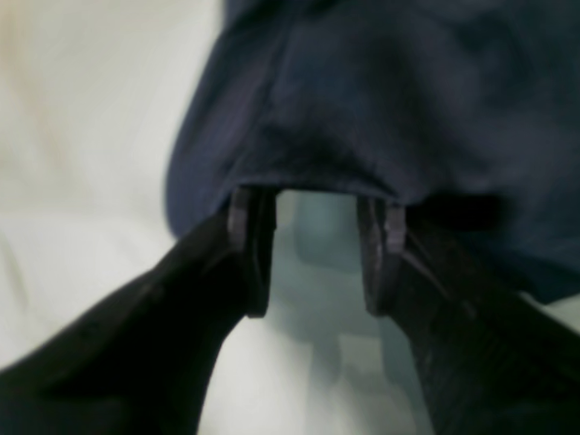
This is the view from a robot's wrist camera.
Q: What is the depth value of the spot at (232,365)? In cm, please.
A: Approximately 20.0 cm
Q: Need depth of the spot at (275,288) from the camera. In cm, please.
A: Approximately 18.3 cm
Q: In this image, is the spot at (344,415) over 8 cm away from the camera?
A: Yes
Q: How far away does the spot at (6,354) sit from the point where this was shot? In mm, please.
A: Approximately 255 mm
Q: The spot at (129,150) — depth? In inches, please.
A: Approximately 7.8 in
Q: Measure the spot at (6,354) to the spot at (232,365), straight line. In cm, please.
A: Approximately 18.1 cm
